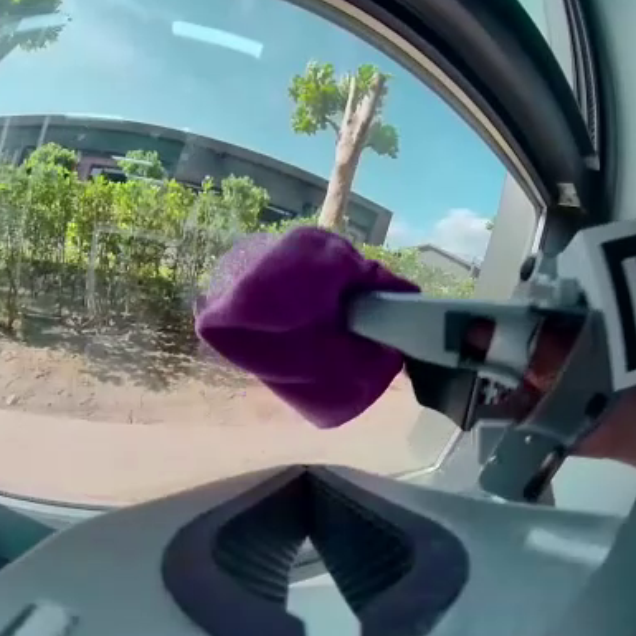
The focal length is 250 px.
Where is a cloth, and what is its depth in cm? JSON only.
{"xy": [291, 322], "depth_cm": 12.9}
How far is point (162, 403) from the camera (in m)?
0.71
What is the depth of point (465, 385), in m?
0.15
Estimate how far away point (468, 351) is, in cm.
10.7
